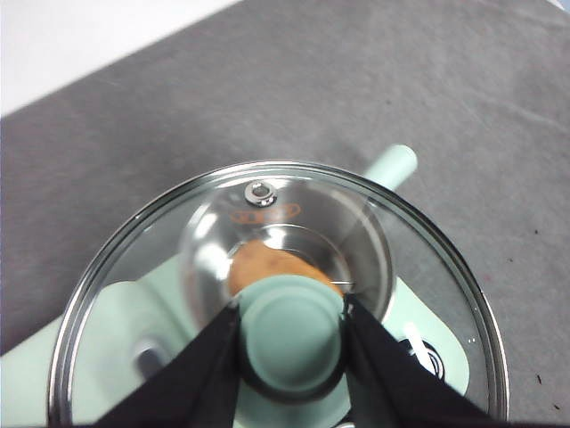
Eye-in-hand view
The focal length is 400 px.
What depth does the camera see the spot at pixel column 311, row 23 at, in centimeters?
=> 61.4 centimeters
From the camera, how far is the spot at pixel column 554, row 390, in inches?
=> 15.5 inches
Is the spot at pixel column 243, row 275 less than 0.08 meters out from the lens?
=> No
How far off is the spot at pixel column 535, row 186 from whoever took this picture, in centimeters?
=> 50.0 centimeters
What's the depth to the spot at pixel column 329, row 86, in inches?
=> 22.0 inches
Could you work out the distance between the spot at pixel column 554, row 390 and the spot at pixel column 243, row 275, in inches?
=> 15.0 inches
